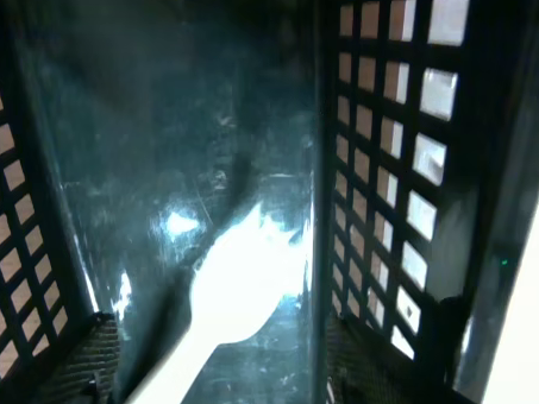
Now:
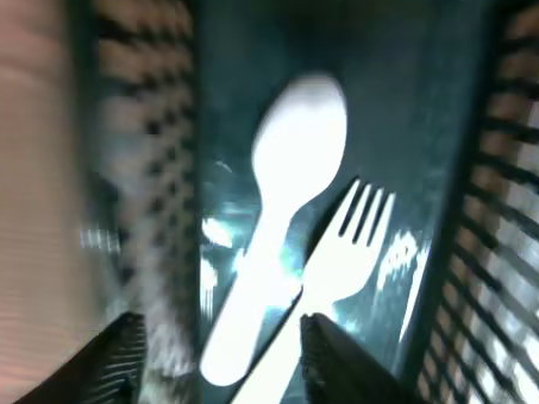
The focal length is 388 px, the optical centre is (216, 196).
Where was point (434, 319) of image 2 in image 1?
[331, 278]
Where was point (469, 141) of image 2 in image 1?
[330, 77]
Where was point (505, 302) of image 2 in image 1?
[373, 249]
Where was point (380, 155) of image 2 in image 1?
[243, 106]
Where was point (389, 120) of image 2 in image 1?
[244, 65]
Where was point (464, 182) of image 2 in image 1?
[333, 123]
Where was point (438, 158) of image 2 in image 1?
[306, 101]
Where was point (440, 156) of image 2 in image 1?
[307, 98]
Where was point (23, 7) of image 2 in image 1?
out of view
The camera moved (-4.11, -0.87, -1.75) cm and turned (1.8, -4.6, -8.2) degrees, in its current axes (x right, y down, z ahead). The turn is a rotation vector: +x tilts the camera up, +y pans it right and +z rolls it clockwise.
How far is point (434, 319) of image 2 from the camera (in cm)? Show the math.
Same point in image 1: (331, 278)
Lens distortion: small
Corrected for the turn = (331, 278) rotated by (-1.8, 4.6, 8.2) degrees = (352, 312)
Disparity in x = 352 - 434 = -82 px
Pixels from centre = 352 - 216 = 136 px
Depth = (focal length * move right - pixels from centre * move ahead) / disparity = (388 * (-4.11) - 136 * (-1.75)) / (-82) = (-1594.68 - (-238)) / (-82) = -1356.68 / (-82) = 16.5 cm
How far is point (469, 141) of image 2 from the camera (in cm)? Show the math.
Same point in image 1: (330, 77)
Lens distortion: small
Corrected for the turn = (330, 77) rotated by (-1.8, 4.6, 8.2) degrees = (379, 107)
Disparity in x = 379 - 469 = -90 px
Pixels from centre = 379 - 216 = 163 px
Depth = (focal length * move right - pixels from centre * move ahead) / disparity = (388 * (-4.11) - 163 * (-1.75)) / (-90) = (-1594.68 - (-285.25)) / (-90) = -1309.43 / (-90) = 14.5 cm
